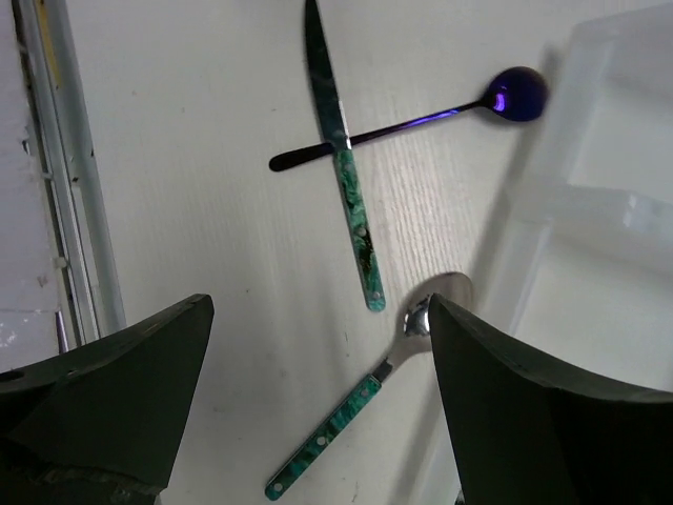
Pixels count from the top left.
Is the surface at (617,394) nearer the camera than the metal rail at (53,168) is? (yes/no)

yes

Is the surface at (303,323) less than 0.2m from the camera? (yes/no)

no

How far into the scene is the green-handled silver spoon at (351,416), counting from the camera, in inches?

approx. 11.5in

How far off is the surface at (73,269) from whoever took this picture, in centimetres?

approx. 29.8cm

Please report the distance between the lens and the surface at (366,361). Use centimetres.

approx. 30.0cm

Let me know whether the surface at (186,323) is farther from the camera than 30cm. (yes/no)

no

